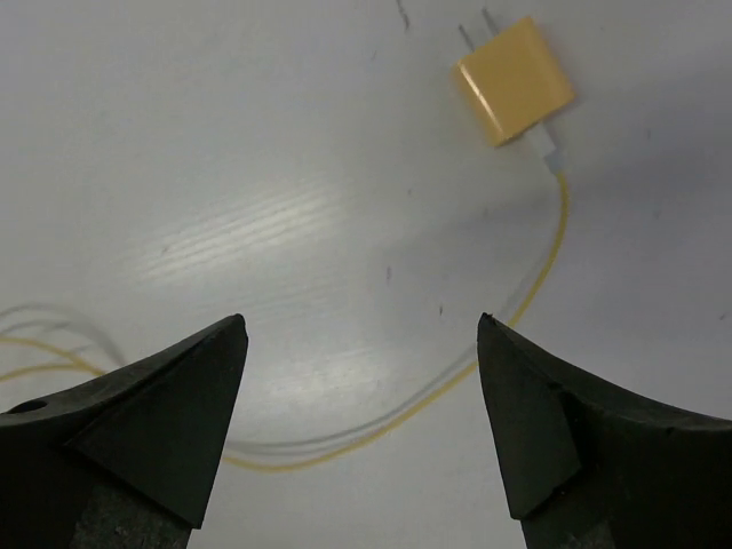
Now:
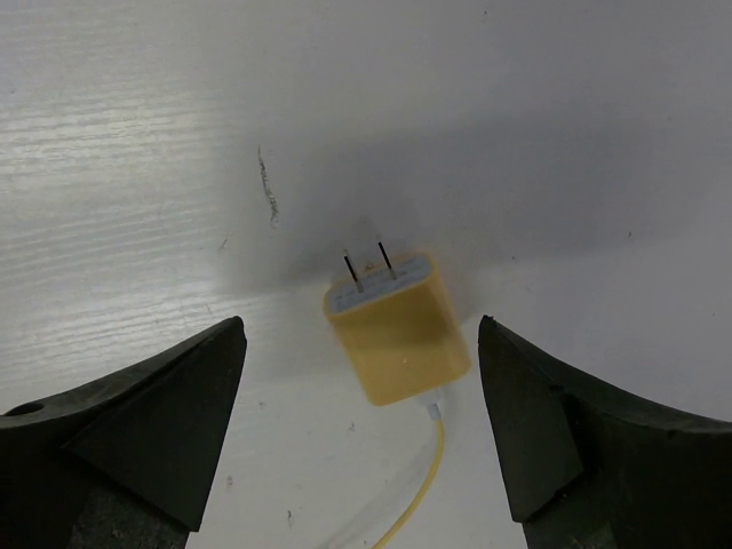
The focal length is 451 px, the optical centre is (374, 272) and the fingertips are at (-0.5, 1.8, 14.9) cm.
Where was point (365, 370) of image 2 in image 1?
[486, 106]
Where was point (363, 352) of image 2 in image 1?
[481, 91]
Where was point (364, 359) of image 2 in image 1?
[483, 96]
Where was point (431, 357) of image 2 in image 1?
[539, 87]
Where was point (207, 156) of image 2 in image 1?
out of view
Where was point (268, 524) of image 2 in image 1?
[424, 321]
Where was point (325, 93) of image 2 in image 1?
out of view
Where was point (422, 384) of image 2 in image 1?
[538, 112]
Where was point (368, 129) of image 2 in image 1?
out of view
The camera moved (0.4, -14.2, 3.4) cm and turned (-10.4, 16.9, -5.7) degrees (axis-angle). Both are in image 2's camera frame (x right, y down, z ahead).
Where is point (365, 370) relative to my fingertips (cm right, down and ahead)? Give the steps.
Same point in image 1: (486, 106)
Lens distortion: small
Without the rotation = (486, 106) rotated by (10.4, -16.9, 5.7) degrees = (375, 19)
Shift in y = 19 − 370 = -351 px
Pixels from centre = 19 − 272 = -253 px
Depth = (focal length × move down − pixels from centre × move ahead) ÷ shift = (451 × (-14.2) − (-253) × 3.4) ÷ (-351) = (-6404.2 − (-860.2)) ÷ (-351) = -5544 ÷ (-351) = 15.8 cm
Right of the camera = (x − centre x) × depth ÷ focal length = (365 − 374) × 15.8 ÷ 451 = -0.3 cm
Down from the camera = (y − centre y) × depth ÷ focal length = (370 − 272) × 15.8 ÷ 451 = 3.4 cm
From the fingertips = (right, down, depth) − fingertips = (-0.3, 3.4, 15.8) − (-0.5, 1.8, 14.9) = (0.2, 1.6, 0.9) cm
Is that point where the fingertips would close? maybe
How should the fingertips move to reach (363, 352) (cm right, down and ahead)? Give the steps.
Same point in image 1: (481, 91)
Lens distortion: small
Without the rotation = (481, 91) rotated by (10.4, -16.9, 5.7) degrees = (372, 1)
Shift in y = 1 − 352 = -351 px
Pixels from centre = 1 − 272 = -271 px
Depth = (focal length × move down − pixels from centre × move ahead) ÷ shift = (451 × (-14.2) − (-271) × 3.4) ÷ (-351) = (-6404.2 − (-921.4)) ÷ (-351) = -5482.8 ÷ (-351) = 15.6 cm
Right of the camera = (x − centre x) × depth ÷ focal length = (363 − 374) × 15.6 ÷ 451 = -0.4 cm
Down from the camera = (y − centre y) × depth ÷ focal length = (352 − 272) × 15.6 ÷ 451 = 2.8 cm
From the fingertips = (right, down, depth) − fingertips = (-0.4, 2.8, 15.6) − (-0.5, 1.8, 14.9) = (0.1, 1.0, 0.7) cm
Is that point where the fingertips would close? maybe
